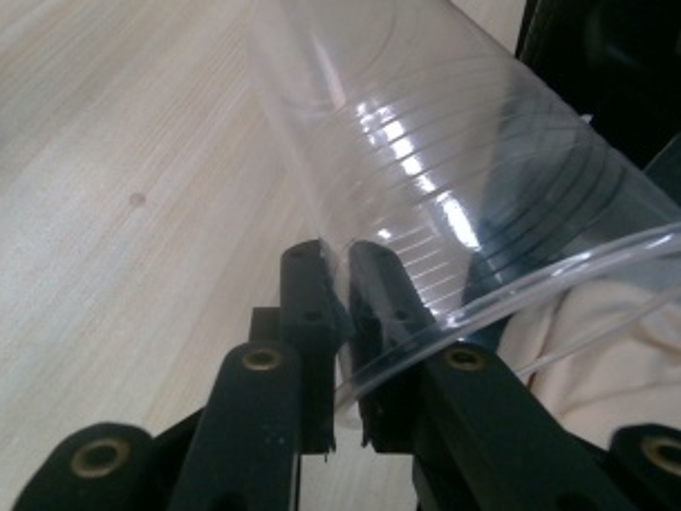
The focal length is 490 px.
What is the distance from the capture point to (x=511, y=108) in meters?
0.096

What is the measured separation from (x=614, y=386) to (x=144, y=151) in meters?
0.245

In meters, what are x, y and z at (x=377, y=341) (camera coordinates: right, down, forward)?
(0.006, 0.014, 0.083)

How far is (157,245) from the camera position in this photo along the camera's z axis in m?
0.179

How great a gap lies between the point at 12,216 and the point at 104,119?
0.054 meters

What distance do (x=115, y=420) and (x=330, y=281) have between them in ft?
0.327

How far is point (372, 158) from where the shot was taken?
104 millimetres

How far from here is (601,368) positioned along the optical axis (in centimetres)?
25.6

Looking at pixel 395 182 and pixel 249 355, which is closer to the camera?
pixel 249 355

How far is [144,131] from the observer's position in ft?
0.636

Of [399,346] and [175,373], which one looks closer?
[399,346]

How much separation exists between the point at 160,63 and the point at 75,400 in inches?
5.79

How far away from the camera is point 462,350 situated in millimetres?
77

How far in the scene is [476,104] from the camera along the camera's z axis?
0.098m

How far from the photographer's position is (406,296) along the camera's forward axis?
0.084 m

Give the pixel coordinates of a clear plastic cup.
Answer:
(440,184)

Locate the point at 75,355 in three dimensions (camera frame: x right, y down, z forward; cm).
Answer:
(-8.7, 3.3, 15.1)

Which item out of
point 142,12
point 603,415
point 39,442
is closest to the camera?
point 39,442
